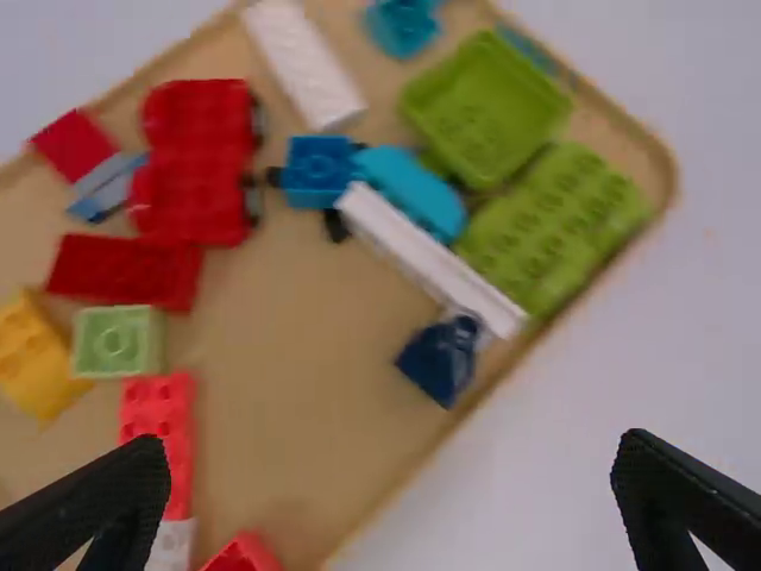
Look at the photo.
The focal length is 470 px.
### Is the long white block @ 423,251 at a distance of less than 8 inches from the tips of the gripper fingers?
Yes.

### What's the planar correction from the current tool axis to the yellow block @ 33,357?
Left by 6.6 inches, down by 2.0 inches.

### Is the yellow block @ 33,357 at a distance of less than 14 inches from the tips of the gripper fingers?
Yes.

